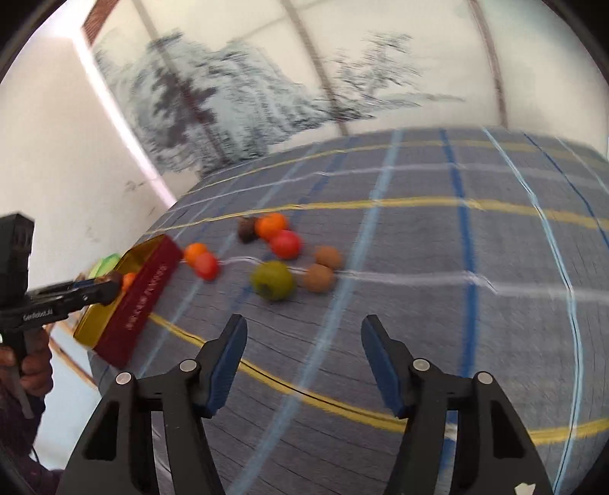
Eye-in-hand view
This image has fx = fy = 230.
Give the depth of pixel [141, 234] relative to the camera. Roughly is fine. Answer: About 106 centimeters
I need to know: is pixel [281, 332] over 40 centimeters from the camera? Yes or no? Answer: No
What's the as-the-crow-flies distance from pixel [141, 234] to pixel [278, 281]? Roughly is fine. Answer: About 123 centimeters
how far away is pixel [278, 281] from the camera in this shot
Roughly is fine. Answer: About 20 centimeters
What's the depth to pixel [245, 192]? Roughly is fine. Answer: About 48 centimeters
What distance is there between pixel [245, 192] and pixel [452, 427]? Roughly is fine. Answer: About 50 centimeters
